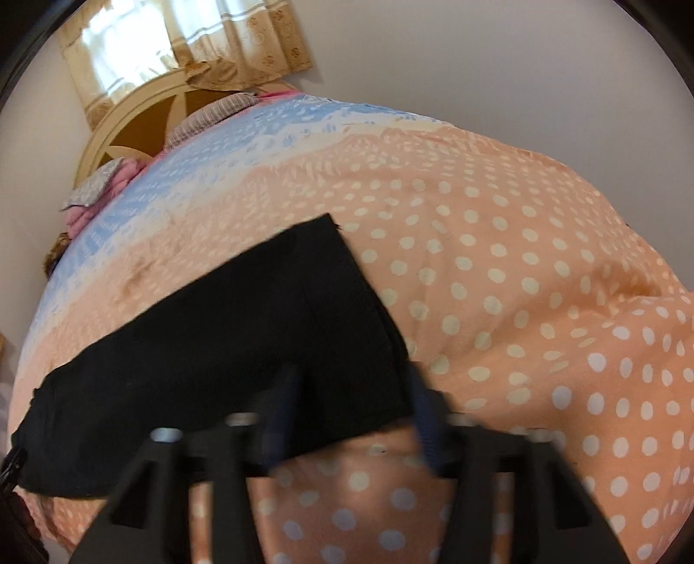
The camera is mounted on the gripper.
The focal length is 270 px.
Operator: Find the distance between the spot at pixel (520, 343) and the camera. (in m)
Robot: 0.114 m
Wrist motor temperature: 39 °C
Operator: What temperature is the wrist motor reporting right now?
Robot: 39 °C
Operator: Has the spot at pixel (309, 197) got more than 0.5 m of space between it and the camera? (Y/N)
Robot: N
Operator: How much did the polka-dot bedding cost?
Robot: The photo can't tell me what the bedding cost.
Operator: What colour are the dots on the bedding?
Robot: The dots on the bedding are white.
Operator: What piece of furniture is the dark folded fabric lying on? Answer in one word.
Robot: Bed
